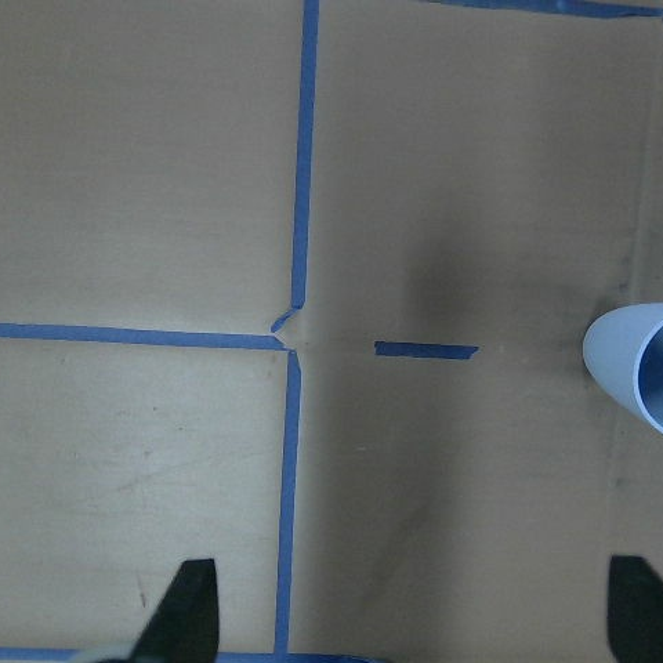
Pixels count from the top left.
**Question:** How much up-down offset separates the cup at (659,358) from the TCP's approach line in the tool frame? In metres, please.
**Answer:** up 0.009 meters

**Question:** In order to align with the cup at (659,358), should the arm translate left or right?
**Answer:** right

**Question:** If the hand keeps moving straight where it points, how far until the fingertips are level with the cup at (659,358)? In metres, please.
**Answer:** ~0.299 meters

